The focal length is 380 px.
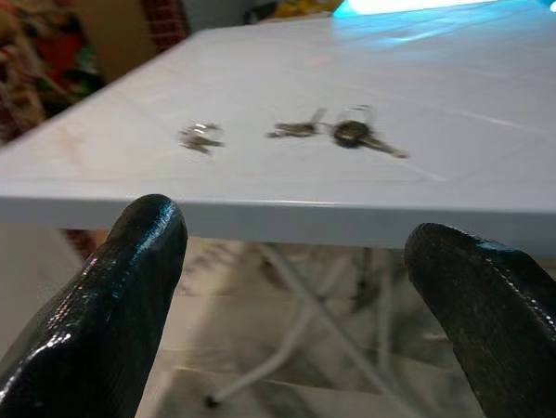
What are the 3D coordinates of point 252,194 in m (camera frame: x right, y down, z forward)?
(-0.023, -0.012, 0.330)

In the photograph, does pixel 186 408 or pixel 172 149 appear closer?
pixel 172 149

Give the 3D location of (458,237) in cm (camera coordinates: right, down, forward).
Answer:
(4.1, 0.6, 8.6)

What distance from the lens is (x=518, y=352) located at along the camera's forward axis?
0.07 meters

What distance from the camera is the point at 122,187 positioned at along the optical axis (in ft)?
1.27

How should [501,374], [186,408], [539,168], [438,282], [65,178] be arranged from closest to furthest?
[501,374]
[438,282]
[539,168]
[65,178]
[186,408]

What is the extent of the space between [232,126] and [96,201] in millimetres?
177

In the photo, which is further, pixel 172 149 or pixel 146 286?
pixel 172 149

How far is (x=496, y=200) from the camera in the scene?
0.27m

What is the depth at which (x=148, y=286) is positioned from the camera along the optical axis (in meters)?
0.07

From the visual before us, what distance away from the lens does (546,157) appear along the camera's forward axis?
0.981ft

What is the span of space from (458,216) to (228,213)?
0.592 feet

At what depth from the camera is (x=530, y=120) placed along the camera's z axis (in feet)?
1.15

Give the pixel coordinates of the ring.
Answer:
(198, 134)

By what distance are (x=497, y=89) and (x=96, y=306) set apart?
0.47m

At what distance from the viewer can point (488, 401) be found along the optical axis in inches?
2.86

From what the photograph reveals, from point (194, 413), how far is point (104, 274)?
3.199 feet

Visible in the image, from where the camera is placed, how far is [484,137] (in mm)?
340
